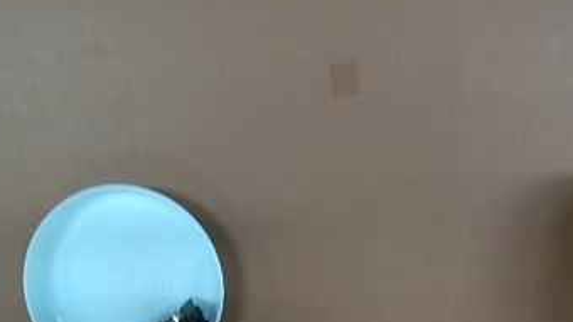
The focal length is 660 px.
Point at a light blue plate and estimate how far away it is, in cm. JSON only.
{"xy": [117, 257], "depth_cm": 60.1}
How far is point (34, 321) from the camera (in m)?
0.595
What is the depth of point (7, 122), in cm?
59.3
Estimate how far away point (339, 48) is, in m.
0.573
